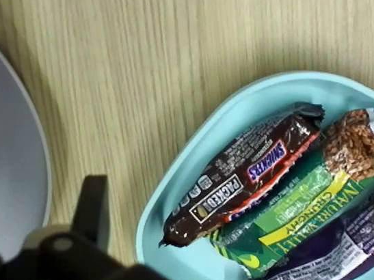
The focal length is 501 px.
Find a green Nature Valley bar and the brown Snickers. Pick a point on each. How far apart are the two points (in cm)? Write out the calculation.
Green Nature Valley bar: at (303, 206), depth ≈ 30.2 cm
Brown Snickers: at (244, 176), depth ≈ 30.1 cm
Difference in the image plane ≈ 4.0 cm
Depth difference = 30.2 - 30.1 = 0.1 cm
Total distance = √(difference in the image plane² + depth difference²) = √(4.0² + 0.1²) = 4.0 cm
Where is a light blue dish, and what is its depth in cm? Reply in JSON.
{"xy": [165, 197], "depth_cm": 32.3}
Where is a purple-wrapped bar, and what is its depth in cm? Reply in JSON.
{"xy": [323, 265], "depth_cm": 31.9}
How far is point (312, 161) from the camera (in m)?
0.297
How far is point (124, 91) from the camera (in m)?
0.303
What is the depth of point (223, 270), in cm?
35.3
